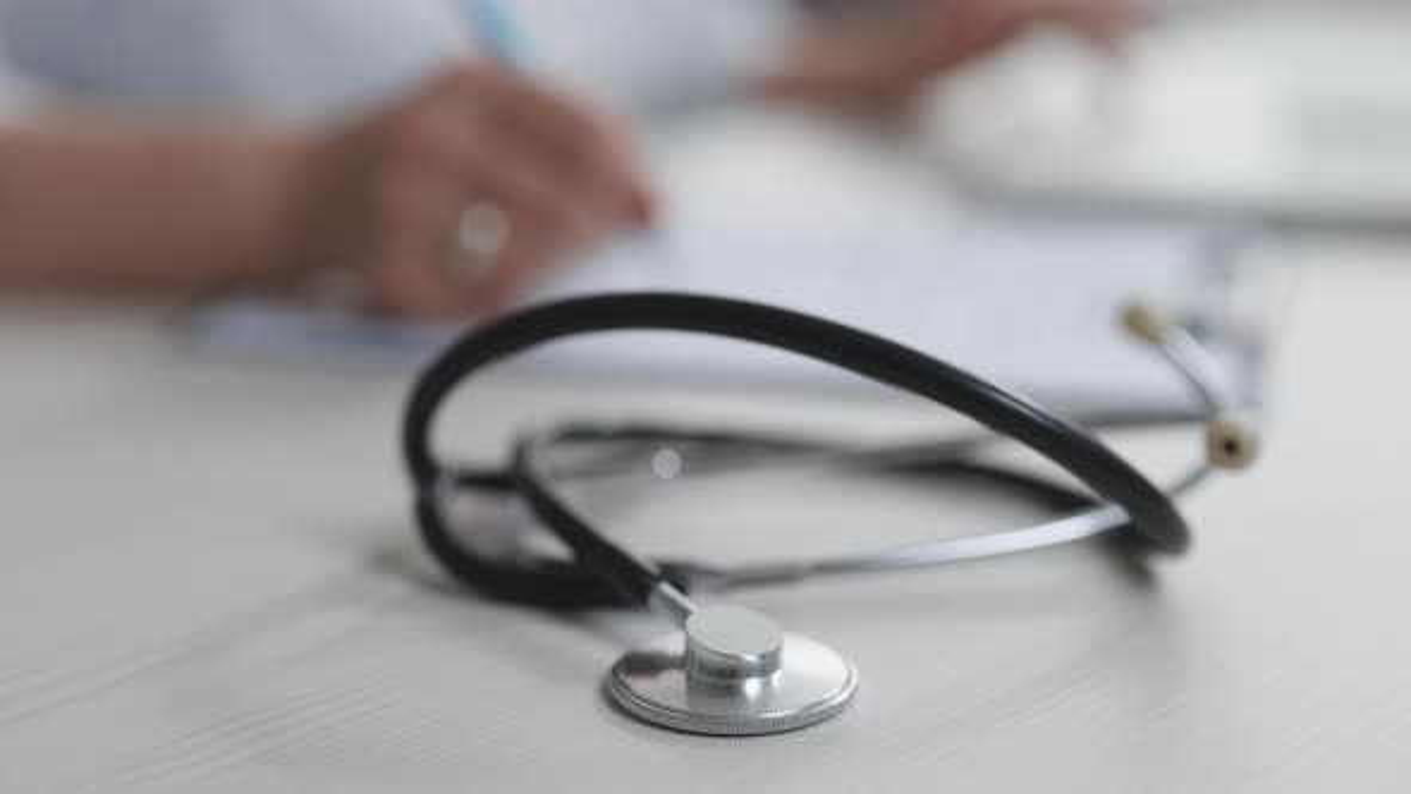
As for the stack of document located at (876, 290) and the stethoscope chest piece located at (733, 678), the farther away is the stack of document.
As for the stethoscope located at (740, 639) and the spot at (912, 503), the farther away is the spot at (912, 503).
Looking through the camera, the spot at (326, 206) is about 30.7 inches away.
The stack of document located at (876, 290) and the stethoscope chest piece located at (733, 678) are 12.0 inches apart.
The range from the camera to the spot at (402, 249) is 28.7 inches.
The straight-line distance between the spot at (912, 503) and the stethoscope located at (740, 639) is 4.4 inches.
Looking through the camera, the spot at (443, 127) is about 29.6 inches away.
